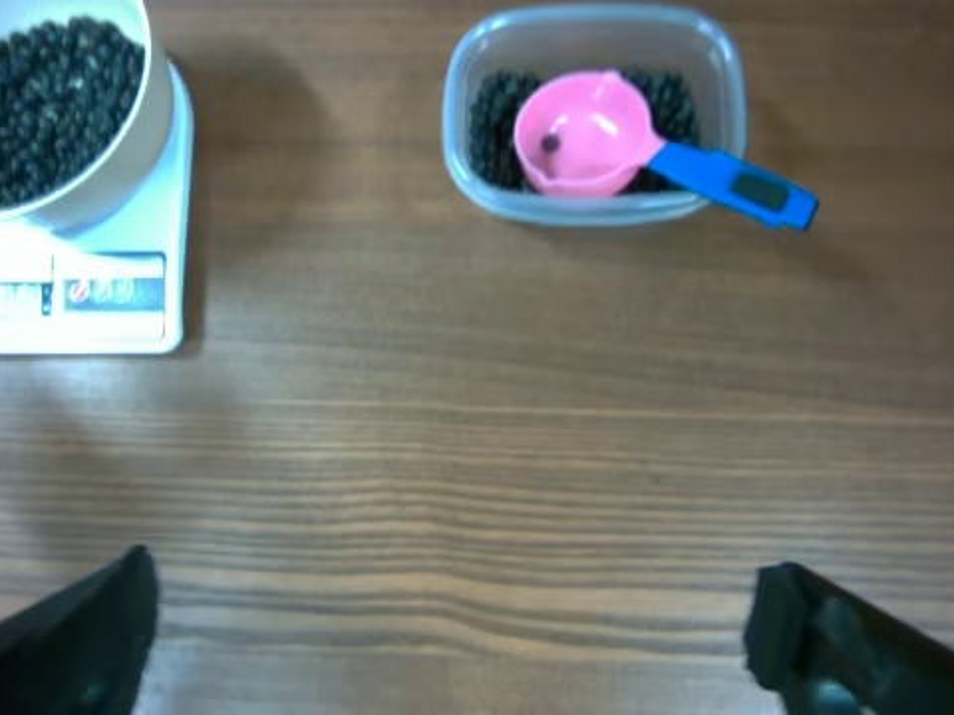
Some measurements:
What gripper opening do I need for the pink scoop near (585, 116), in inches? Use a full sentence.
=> The pink scoop near (585, 116) has a width of 2.9 in.
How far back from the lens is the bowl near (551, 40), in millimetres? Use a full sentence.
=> The estimated depth of the bowl near (551, 40) from the camera is 366 mm.
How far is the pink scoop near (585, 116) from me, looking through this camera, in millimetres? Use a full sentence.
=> The distance from the camera to the pink scoop near (585, 116) is 380 mm.
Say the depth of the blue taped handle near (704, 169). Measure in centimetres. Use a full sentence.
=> In camera coordinates, the blue taped handle near (704, 169) has a depth of 32.6 cm.
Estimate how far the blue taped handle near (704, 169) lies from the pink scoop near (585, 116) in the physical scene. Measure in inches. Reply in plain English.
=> Straight-line distance, the pink scoop near (585, 116) to the blue taped handle near (704, 169): 3.4 in.
